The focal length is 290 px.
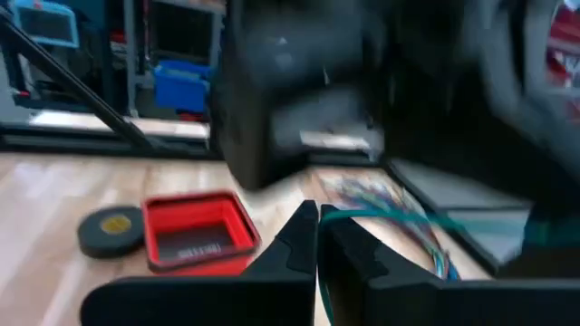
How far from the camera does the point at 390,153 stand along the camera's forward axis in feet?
0.38

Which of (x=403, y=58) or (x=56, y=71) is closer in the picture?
(x=403, y=58)

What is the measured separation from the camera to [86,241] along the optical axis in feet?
1.04

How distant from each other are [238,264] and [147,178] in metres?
0.25

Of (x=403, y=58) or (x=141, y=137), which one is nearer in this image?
(x=403, y=58)

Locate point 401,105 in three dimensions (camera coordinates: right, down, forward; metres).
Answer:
(0.038, -0.021, 0.103)

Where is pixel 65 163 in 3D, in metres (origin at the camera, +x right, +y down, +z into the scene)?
(-0.362, -0.002, 0.464)

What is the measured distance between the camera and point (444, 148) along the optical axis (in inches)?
4.50

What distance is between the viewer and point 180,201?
368 millimetres

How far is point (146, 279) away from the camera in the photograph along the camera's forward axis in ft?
0.12

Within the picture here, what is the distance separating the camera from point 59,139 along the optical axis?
19.30 inches

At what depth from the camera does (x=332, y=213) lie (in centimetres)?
9.4

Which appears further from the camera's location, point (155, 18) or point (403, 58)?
point (155, 18)

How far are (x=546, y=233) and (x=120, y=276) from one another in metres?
0.36

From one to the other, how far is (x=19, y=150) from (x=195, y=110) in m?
1.51

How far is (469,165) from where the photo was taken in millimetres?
110

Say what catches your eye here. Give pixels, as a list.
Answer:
- loose teal wire [363,215]

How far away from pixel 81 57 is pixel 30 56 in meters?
2.02
